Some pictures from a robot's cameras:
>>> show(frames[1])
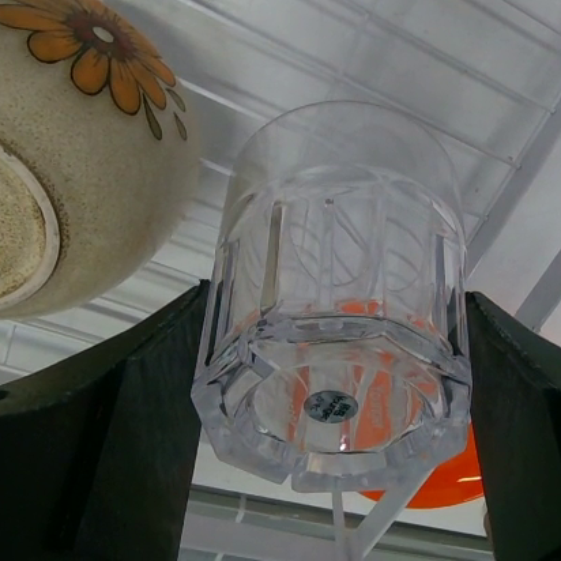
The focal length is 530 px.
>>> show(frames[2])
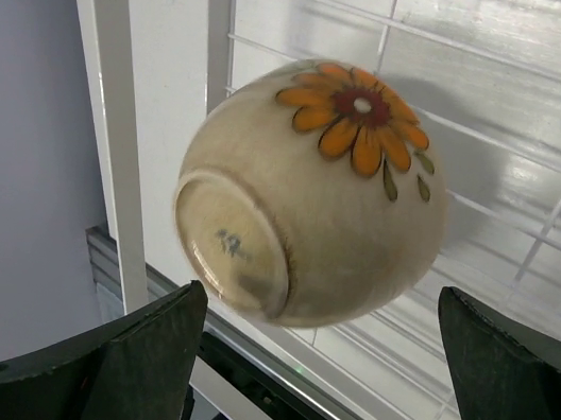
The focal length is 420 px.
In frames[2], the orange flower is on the right.
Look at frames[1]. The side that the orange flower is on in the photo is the left.
